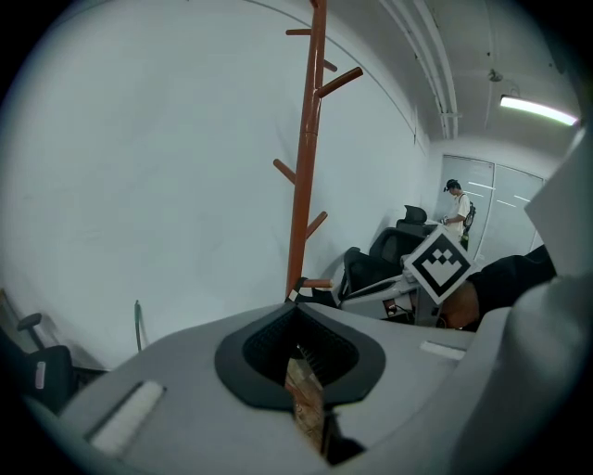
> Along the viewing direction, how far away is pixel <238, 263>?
23.3 in
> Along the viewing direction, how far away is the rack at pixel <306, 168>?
9.5 in
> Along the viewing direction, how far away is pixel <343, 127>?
25.7 in
